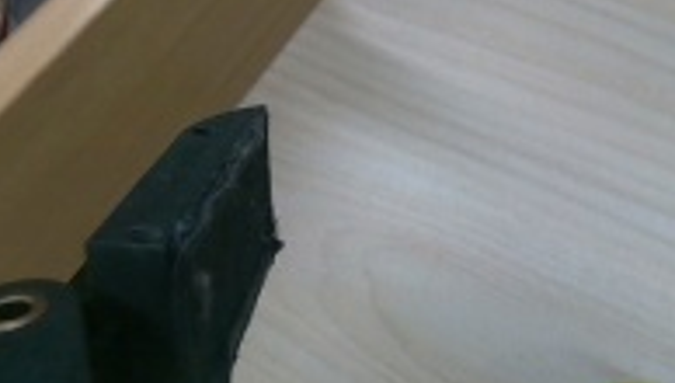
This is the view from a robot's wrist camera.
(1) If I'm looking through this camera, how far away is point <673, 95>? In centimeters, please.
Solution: 23.0 centimeters
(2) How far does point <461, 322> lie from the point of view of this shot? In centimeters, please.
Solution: 20.6 centimeters
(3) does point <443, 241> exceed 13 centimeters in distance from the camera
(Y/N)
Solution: Y
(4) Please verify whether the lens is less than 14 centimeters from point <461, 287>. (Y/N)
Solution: N
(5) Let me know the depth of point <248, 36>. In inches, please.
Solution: 9.1 inches
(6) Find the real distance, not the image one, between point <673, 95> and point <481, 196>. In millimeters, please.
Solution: 72 millimeters
